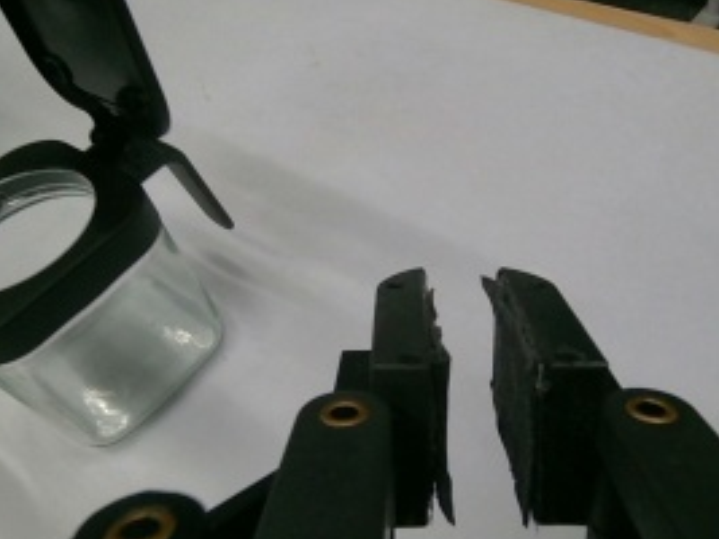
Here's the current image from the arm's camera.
Distance of point (343, 106) from the lens (cm)?
Estimated at 35.1 centimetres.
From where this photo was taken, how far away is the raised lid (cm)?
19.3 centimetres, roughly.
